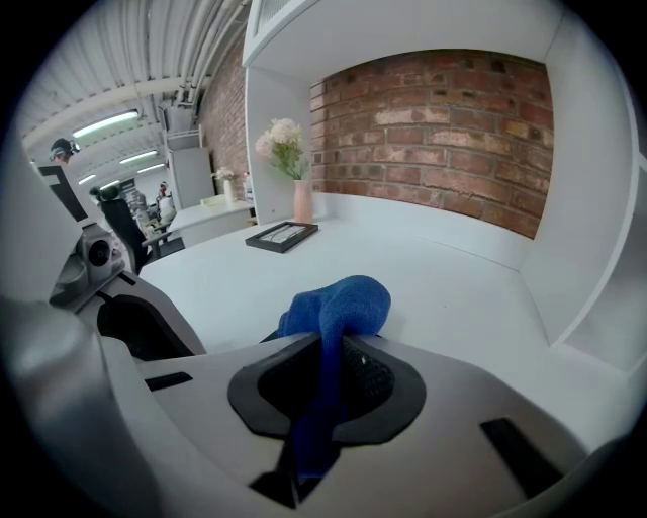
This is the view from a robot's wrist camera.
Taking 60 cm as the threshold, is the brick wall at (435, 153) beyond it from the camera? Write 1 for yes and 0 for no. 0
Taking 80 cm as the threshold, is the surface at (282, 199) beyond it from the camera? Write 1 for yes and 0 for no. 0
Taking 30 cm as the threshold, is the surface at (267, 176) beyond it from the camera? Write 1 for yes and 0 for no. 1
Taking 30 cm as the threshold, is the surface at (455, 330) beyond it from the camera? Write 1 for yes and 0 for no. 0
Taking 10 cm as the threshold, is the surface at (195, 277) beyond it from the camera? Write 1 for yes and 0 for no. 1
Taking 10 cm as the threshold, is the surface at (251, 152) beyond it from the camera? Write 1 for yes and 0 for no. 1
